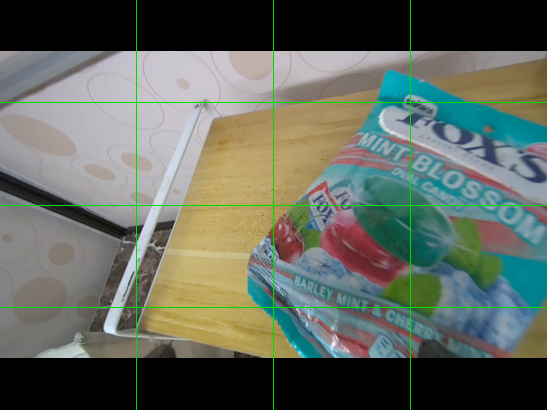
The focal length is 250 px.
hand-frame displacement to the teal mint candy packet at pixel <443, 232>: 67 mm right, 30 mm up and 34 mm forward
